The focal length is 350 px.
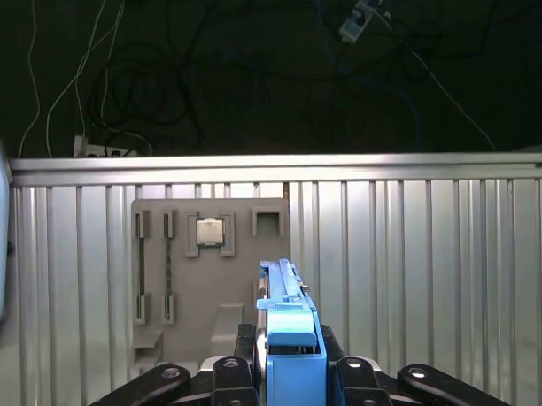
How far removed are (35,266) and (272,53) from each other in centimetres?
112.1

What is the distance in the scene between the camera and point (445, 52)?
52.99 inches

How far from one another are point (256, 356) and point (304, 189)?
36.5cm

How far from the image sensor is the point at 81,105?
1302mm

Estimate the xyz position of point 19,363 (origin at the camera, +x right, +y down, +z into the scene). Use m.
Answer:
(-0.339, 0.217, 0.460)

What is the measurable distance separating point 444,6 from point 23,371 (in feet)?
5.419

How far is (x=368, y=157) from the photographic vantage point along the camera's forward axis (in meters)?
0.482

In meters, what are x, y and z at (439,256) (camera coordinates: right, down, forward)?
(0.236, 0.076, 0.490)

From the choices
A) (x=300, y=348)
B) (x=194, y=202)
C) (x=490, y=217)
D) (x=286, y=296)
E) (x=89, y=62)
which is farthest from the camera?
(x=89, y=62)

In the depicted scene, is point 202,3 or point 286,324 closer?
point 286,324

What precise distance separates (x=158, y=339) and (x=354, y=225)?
0.982 feet

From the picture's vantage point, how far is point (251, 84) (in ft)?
4.322

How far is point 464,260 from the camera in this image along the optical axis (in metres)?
0.491

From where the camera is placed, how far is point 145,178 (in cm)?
46.9

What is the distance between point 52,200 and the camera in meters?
0.464

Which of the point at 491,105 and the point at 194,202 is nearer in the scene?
the point at 194,202

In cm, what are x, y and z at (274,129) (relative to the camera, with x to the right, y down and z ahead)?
(1.1, -27.6, 132.2)

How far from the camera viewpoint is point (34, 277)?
0.462 m

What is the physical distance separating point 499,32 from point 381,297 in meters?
1.384

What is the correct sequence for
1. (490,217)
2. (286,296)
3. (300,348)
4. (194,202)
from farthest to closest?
1. (490,217)
2. (194,202)
3. (286,296)
4. (300,348)

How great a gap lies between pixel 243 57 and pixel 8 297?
1118 millimetres

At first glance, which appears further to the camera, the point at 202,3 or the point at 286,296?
the point at 202,3

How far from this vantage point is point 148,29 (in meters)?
1.304
